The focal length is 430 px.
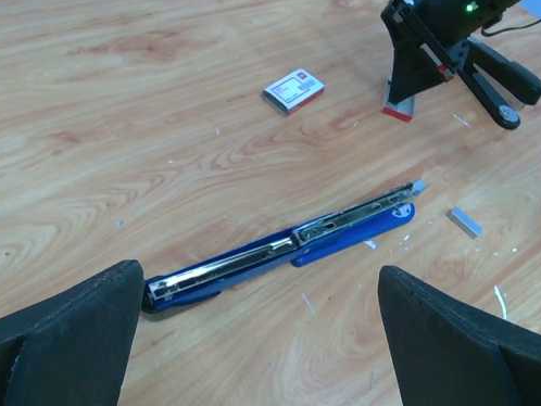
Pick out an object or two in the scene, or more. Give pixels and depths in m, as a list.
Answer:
- stapler [248,261]: 0.345 m

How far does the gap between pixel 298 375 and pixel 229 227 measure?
13.9 cm

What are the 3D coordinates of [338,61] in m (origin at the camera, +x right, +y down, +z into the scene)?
(0.088, -0.185, 0.563)

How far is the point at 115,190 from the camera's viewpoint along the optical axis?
376mm

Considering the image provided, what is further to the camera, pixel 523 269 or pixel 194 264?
pixel 523 269

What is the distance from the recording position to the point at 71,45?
46.3 cm

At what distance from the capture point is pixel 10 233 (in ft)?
1.08

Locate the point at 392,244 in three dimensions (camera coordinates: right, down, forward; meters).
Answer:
(0.119, 0.041, 0.417)

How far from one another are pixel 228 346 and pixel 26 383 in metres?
0.26

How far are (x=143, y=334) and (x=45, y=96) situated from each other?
26.3 cm

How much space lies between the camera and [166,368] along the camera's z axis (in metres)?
0.30

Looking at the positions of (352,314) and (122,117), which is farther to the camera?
(122,117)

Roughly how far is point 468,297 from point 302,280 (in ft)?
0.54

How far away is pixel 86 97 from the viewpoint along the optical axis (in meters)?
0.43

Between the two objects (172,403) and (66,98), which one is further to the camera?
(66,98)

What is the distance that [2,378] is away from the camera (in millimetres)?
71

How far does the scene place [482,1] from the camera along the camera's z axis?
15.72 inches

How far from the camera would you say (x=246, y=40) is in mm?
540
